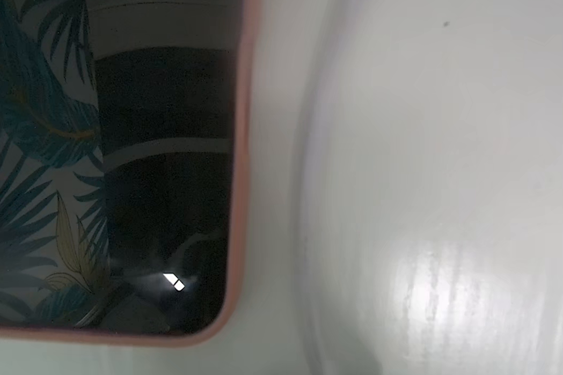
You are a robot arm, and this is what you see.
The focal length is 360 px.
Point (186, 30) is 0 millimetres above the work surface.
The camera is 82 millimetres above the work surface.
